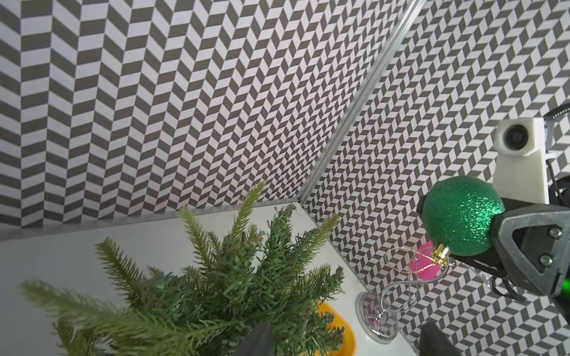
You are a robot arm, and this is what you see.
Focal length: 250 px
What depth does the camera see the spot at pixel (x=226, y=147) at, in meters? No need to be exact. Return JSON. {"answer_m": 0.66}
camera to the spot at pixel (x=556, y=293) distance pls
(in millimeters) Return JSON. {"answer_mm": 162}
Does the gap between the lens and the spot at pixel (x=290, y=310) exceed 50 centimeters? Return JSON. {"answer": false}
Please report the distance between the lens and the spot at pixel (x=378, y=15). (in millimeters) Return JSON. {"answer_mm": 652}
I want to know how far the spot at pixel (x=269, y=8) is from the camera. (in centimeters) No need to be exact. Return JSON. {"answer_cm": 50}
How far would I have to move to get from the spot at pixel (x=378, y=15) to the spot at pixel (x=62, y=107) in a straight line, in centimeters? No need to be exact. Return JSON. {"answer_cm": 69}
